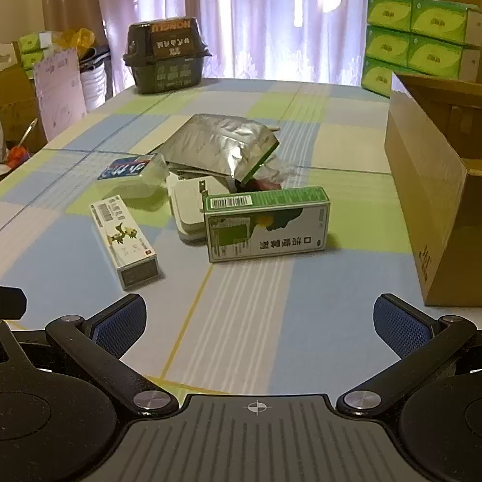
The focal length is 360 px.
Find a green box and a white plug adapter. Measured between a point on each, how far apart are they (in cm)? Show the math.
Green box: at (267, 225), depth ≈ 32.8 cm
White plug adapter: at (188, 209), depth ≈ 35.9 cm
Offset across the image ≈ 8.0 cm
Depth offset = 35.9 - 32.8 = 3.1 cm
Total distance = sqrt(offset across the image^2 + depth offset^2) = sqrt(8.0^2 + 3.1^2) = 8.6 cm
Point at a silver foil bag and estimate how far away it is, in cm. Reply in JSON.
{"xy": [227, 144], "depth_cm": 39.0}
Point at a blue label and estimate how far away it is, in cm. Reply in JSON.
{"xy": [130, 173], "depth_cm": 40.5}
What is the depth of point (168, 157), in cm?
43.8
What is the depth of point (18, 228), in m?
0.386
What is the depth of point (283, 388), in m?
0.230
